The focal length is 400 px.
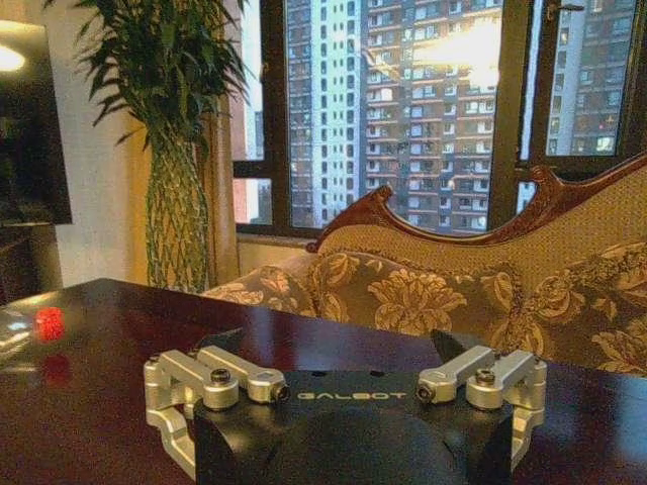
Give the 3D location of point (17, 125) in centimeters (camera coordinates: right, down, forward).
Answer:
(-123.6, -48.4, 161.1)

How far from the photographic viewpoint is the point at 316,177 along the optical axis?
2206 mm

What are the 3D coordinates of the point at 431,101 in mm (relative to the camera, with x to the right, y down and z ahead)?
(542, -682, 1890)

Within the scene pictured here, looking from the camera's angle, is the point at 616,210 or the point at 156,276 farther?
the point at 156,276

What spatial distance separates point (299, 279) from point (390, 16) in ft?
4.594

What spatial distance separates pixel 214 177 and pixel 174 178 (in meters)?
0.386

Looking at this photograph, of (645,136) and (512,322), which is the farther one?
(645,136)

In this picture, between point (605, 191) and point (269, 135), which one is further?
point (269, 135)

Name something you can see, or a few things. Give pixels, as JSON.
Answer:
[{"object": "bottle", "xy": [47, 321]}]

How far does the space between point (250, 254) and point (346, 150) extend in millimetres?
849

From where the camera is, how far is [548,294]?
1.039 metres

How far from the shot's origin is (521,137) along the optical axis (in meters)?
1.749

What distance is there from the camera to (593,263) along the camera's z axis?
1.017m

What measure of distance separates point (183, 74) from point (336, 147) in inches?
33.87

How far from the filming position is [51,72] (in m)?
1.629

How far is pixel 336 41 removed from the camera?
6.620 feet

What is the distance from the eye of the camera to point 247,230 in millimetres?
2439

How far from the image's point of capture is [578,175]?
1627mm
